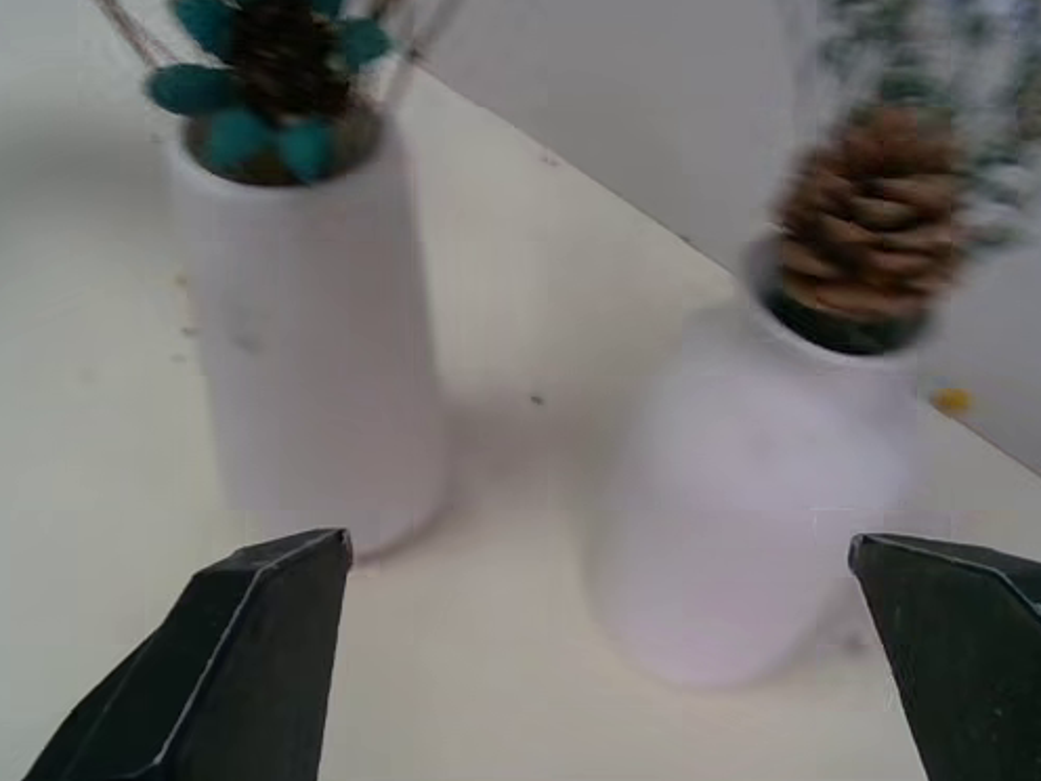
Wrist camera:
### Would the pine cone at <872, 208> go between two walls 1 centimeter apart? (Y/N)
N

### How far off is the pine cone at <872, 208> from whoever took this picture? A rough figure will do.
around 16 centimeters

